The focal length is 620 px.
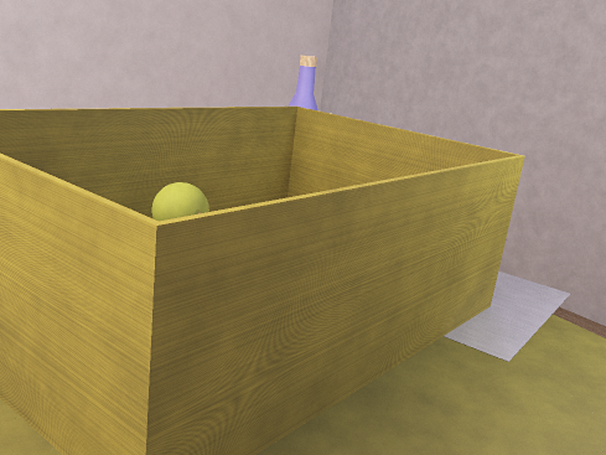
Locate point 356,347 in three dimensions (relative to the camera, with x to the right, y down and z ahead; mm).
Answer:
(52, 117, 601)

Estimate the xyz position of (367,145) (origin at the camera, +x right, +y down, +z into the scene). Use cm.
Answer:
(10.1, -12.8, 96.7)

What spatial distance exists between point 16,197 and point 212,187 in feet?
1.581

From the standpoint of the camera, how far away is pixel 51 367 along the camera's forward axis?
0.478m

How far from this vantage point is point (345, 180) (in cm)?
100.5

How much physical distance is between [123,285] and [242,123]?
59.1cm

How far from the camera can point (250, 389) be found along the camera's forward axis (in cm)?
48.4

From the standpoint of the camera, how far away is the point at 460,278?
76.1cm

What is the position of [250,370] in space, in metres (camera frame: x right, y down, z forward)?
(-0.040, 0.110, 0.477)

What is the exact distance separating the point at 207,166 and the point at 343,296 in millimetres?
437

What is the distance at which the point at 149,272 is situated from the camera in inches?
14.83

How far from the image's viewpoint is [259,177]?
1020mm

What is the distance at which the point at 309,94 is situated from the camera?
1104mm

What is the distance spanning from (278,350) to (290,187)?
1.994ft

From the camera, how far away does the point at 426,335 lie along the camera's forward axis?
0.730m

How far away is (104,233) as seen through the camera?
1.316 ft
